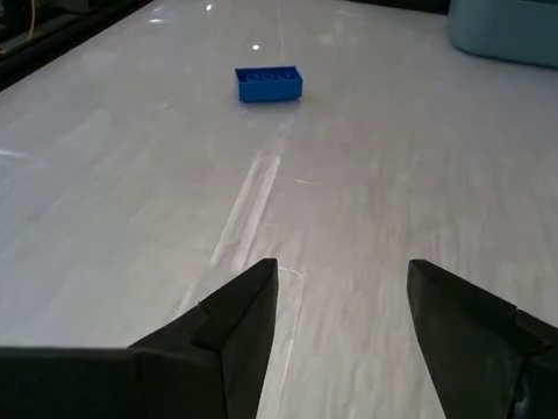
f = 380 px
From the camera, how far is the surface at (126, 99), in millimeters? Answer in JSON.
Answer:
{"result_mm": 382}
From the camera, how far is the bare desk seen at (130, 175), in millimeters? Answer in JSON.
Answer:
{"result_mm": 302}
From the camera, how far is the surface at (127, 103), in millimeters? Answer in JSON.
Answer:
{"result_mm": 379}
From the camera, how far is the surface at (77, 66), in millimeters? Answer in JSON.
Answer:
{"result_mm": 430}
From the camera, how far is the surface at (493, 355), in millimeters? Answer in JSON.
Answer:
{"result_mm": 62}
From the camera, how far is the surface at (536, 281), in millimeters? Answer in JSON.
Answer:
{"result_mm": 239}
